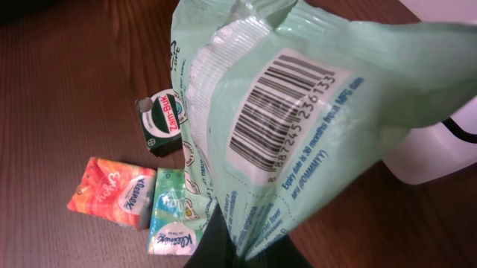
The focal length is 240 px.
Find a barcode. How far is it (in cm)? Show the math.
Position in the image: (291, 86)
Opposite edges: (244, 159), (310, 60)
Size in pixels = sqrt((310 - 244)^2 + (159 - 60)^2) = 119 px
True size ≈ 3.1 cm
Depth = focal length * true size / size in pixels = 240 * 3.1 / 119 = 6.3 cm
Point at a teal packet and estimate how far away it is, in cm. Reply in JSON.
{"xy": [307, 85], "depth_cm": 5.8}
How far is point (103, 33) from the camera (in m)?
0.342
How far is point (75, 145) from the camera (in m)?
0.279
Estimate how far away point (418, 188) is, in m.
0.220
